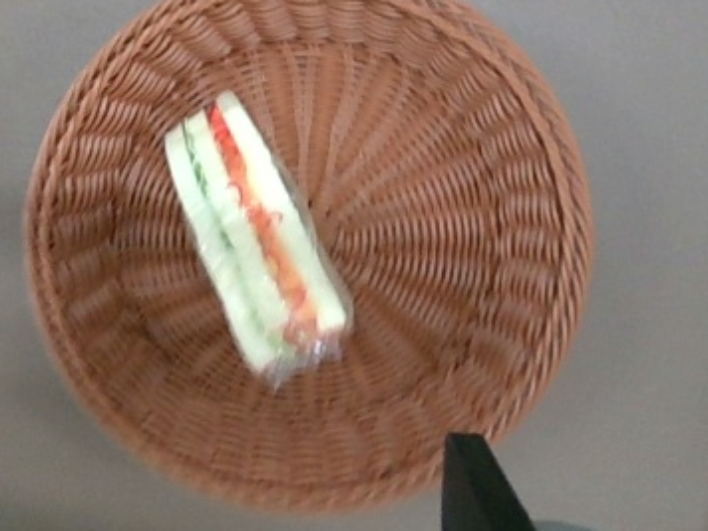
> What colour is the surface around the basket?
Plain grey
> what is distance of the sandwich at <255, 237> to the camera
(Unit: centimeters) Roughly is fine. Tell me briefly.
Looks like 35 cm.
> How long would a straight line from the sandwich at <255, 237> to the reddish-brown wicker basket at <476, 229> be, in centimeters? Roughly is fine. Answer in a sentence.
It comes to 15 cm.
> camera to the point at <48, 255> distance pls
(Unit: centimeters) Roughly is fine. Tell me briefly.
Estimated at 39 cm.
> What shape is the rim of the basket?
The rim of the basket is round.
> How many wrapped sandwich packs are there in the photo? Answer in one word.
One
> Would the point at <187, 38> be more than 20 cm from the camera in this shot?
Yes
